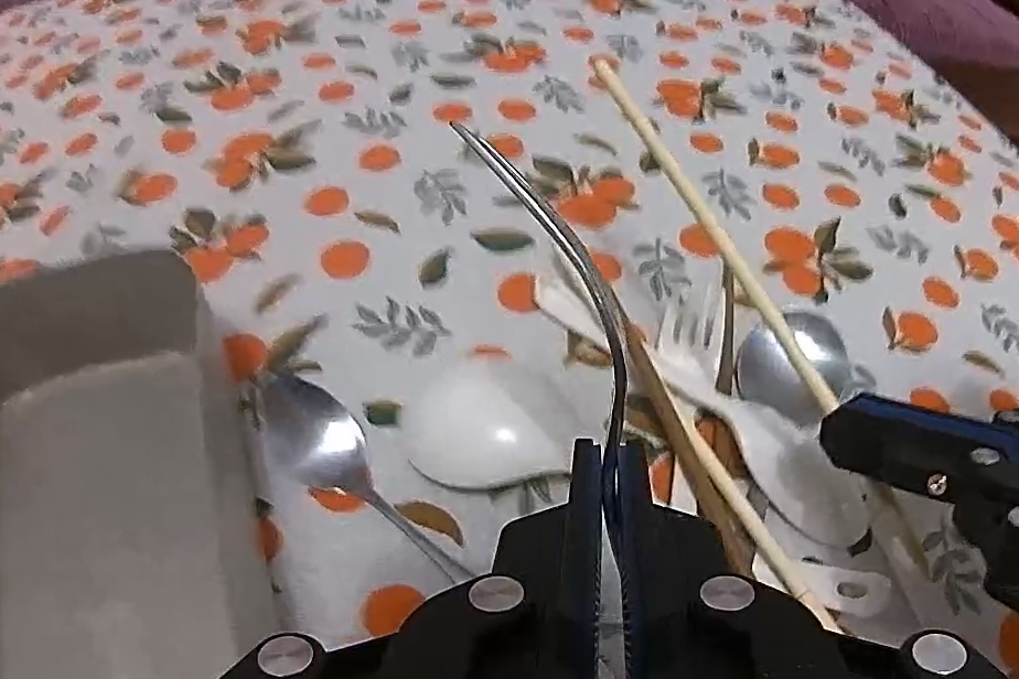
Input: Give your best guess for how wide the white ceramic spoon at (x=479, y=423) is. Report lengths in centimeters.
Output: 6.2 centimeters.
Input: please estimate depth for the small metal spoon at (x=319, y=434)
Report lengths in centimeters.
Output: 21.1 centimeters.
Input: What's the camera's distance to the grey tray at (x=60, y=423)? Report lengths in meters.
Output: 0.188 meters.
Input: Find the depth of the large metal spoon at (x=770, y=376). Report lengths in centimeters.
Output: 24.2 centimeters.
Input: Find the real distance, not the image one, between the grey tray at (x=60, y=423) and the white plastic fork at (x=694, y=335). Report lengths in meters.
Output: 0.254 meters.
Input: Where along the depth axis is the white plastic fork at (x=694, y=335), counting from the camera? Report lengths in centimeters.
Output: 26.9 centimeters.
